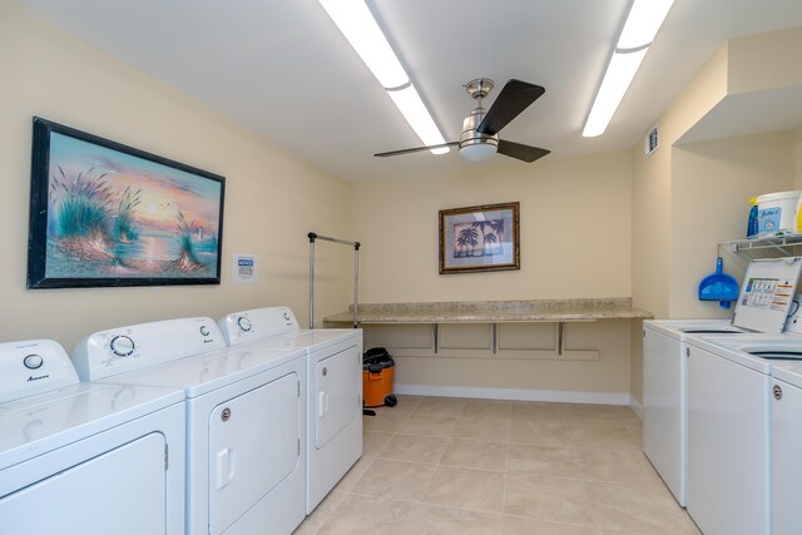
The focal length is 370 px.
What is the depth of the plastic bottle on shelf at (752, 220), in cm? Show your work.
Endpoints: (753, 196), (751, 237)
Real span ≈ 25.6 cm
Span in the image = √((753 − 751)² + (237 − 196)²) = 41 px
Depth = focal length × real span / span in the image = 370 × 25.6 / 41 = 231.0 cm
